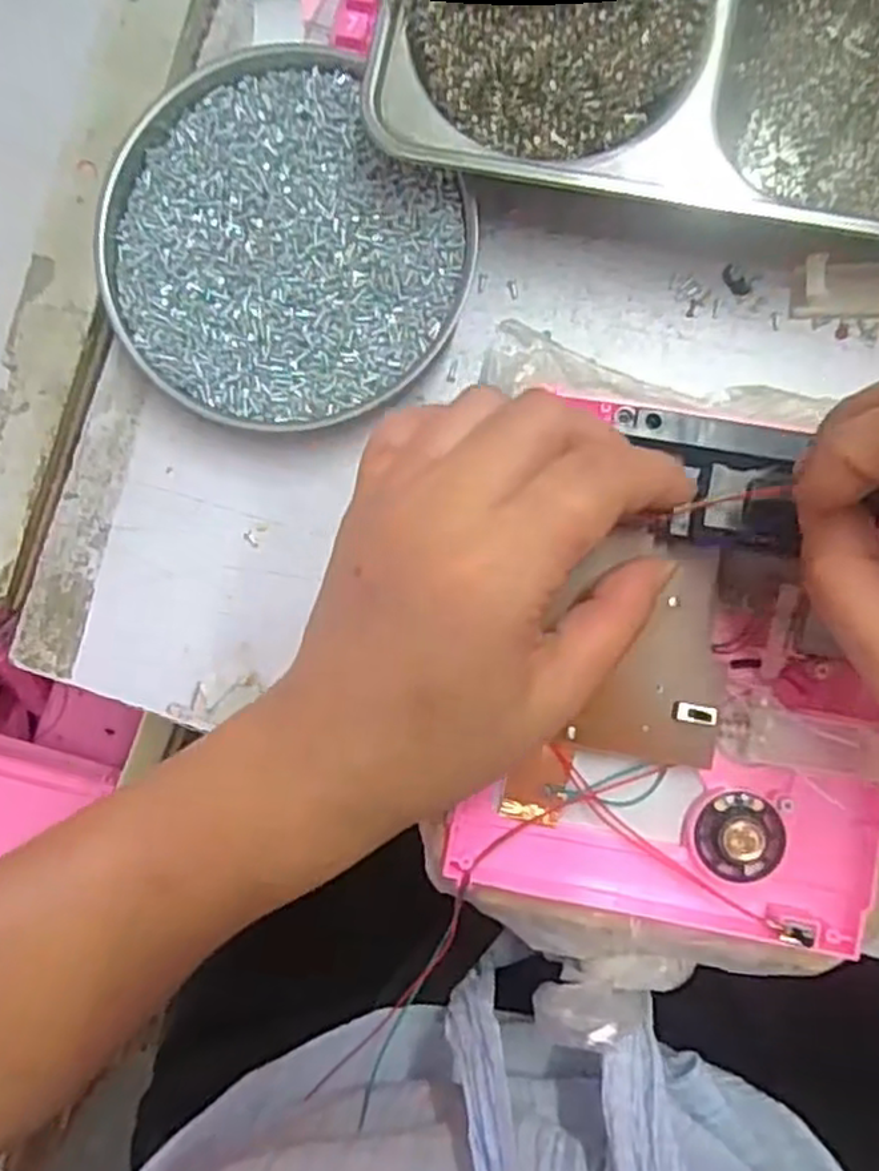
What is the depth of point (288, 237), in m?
0.307
